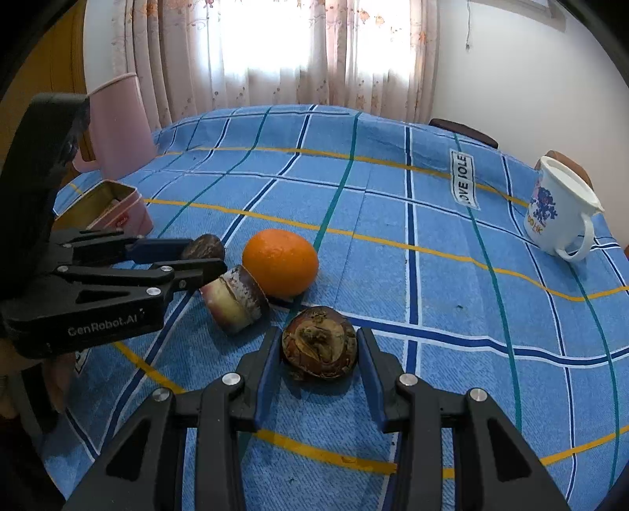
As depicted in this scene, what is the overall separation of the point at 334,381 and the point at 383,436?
1.57 inches

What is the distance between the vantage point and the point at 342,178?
0.27m

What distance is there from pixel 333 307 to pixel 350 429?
2.95 inches

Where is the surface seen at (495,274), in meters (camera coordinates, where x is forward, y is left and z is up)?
(0.165, -0.152, -0.003)

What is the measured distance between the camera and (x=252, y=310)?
12.6 cm

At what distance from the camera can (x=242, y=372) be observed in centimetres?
8.2

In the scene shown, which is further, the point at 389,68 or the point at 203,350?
the point at 389,68

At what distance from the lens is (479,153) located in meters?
0.26

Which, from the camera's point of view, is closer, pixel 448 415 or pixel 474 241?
pixel 448 415

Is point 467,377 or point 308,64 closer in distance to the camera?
point 467,377

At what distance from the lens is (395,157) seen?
0.28 m

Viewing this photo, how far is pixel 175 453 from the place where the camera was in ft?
0.16

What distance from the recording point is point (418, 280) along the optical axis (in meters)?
0.16

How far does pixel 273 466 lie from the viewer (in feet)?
0.28

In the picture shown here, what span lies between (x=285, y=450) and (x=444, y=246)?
0.19m

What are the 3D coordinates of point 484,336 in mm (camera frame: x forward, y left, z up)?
(126, -110, -43)

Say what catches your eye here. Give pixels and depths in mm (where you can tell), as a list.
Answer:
- white mug (558, 212)
- blue checked tablecloth (433, 275): 164 mm

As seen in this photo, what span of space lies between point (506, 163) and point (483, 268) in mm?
219
